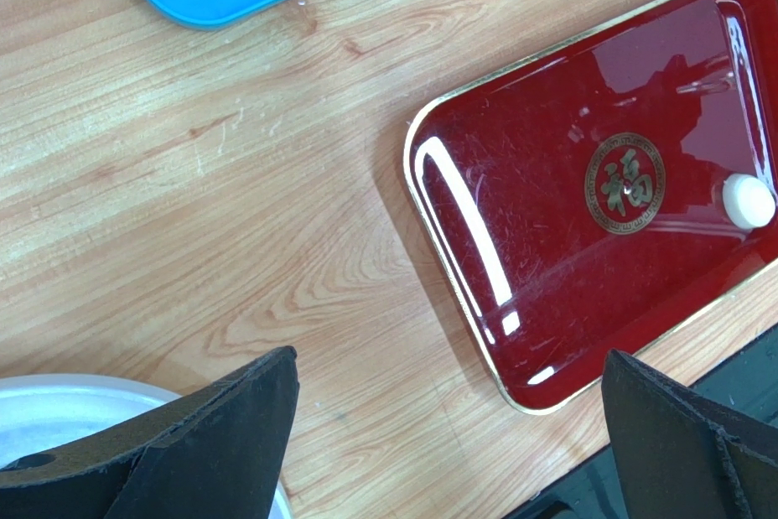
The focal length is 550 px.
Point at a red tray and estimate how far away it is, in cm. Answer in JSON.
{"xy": [655, 102], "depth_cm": 29.8}
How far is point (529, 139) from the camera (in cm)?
27.3
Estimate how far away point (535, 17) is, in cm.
26.6
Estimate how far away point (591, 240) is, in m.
0.299
